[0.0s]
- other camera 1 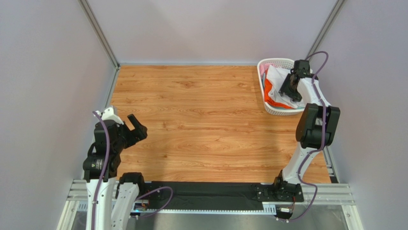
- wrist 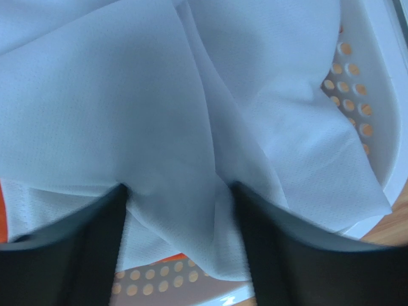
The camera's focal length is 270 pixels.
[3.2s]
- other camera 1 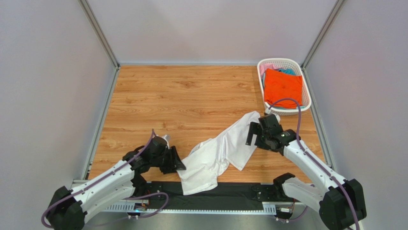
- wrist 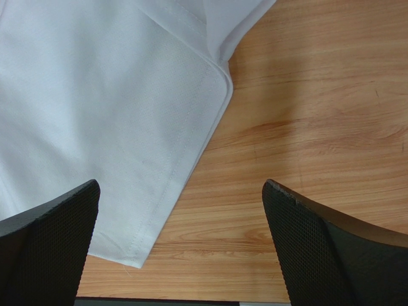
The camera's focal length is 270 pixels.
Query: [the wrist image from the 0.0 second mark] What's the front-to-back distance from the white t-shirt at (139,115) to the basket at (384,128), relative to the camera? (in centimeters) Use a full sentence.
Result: Measured from the camera, the basket at (384,128) sits behind the white t-shirt at (139,115) by 2.4 cm.
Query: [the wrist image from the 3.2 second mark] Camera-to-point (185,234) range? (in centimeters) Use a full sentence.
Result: Relative to the camera, point (185,234) sits at a depth of 23.2 cm.
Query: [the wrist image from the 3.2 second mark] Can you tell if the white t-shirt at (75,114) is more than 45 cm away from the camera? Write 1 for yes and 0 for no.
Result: 0
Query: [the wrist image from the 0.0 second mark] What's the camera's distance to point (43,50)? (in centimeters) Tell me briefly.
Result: The camera is separated from point (43,50) by 11.4 cm.
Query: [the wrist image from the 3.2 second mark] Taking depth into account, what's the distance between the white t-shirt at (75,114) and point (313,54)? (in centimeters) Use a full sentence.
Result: The Euclidean distance from the white t-shirt at (75,114) to point (313,54) measures 17.0 cm.
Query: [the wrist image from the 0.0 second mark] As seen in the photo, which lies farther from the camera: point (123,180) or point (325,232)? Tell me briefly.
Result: For point (123,180) versus point (325,232), the deeper object is point (123,180).
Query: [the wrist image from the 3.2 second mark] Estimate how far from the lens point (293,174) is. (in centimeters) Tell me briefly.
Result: The depth at point (293,174) is 20.0 cm.
